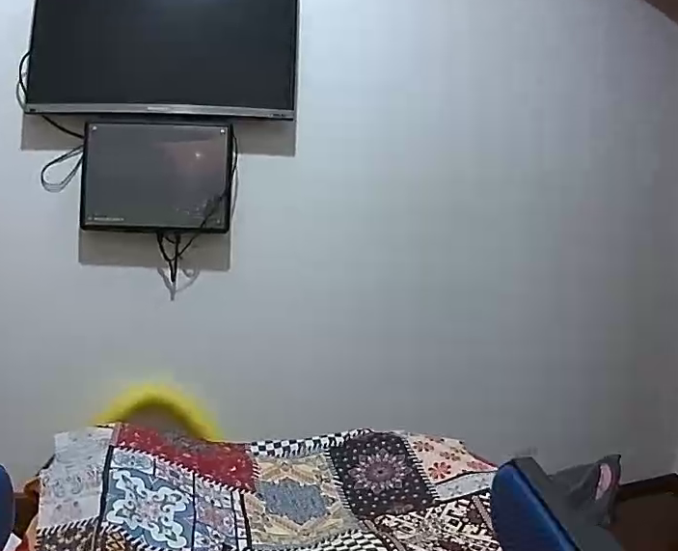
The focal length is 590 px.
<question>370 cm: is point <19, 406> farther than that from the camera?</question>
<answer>No</answer>
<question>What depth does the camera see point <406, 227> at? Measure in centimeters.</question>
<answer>It's 174.6 cm away.</answer>
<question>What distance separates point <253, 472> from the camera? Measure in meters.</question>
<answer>Estimated at 0.980 m.</answer>
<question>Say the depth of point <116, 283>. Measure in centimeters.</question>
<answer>Estimated at 154.0 cm.</answer>
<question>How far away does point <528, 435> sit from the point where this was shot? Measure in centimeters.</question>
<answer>Estimated at 193.4 cm.</answer>
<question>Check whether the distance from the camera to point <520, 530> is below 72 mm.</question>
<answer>No</answer>
